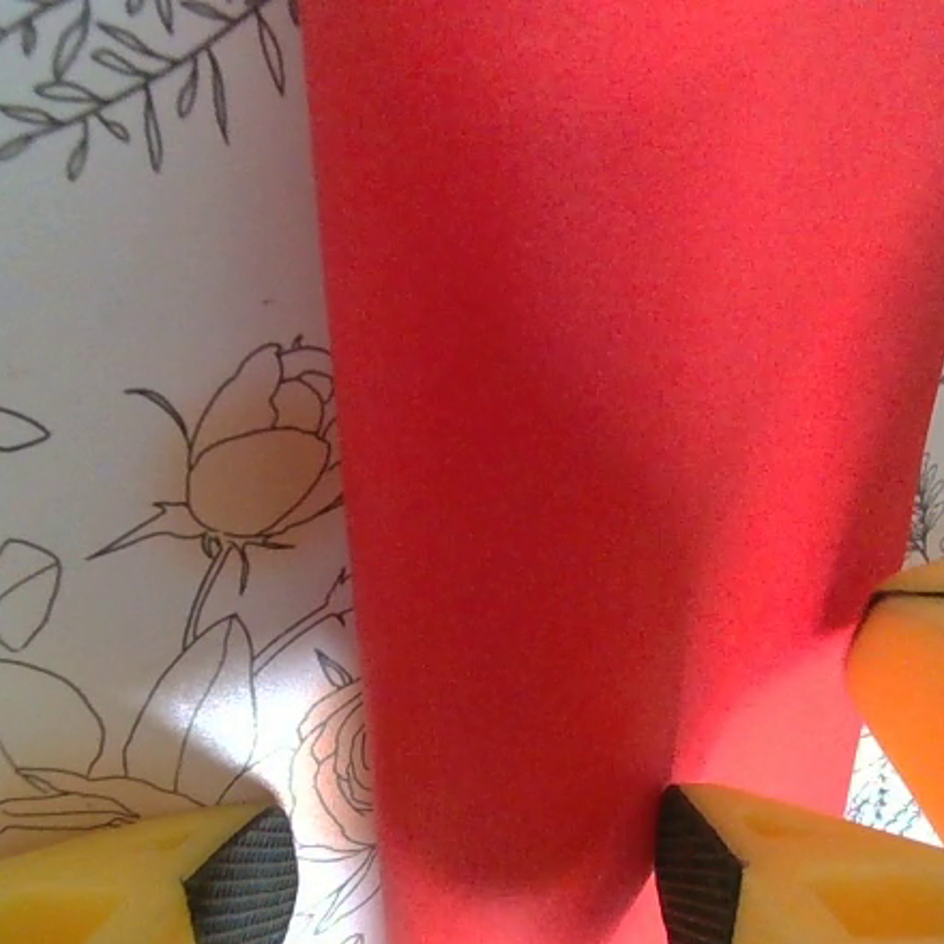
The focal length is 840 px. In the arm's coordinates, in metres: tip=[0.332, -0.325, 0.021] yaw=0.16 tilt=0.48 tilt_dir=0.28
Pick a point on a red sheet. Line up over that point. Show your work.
Red sheet: at (646, 241)
Spot straight below the gripper: (463, 822)
Error right in the image ≈ 0.018 m
Error up in the image ≈ 0.061 m
Image right, in the arm's axes = (cos(yaw), sin(yaw)) = (cos(0.16), sin(0.16)) = (0.987, 0.159)
Image up, in the arm's axes = (-sin(yaw), cos(yaw)) = (-0.159, 0.987)
Move = error right × image right + error up × image up = 0.018 × (0.987, 0.159) + 0.061 × (-0.159, 0.987) = (0.008, 0.063) m
New position = tip + move = (0.332, -0.325) + (0.008, 0.063) = (0.340, -0.262) m
Distance to move = √(0.008² + 0.063²) = 0.064 m
Already lined up (within 0.02 m)? 0.064 ≥ 0.02, so no
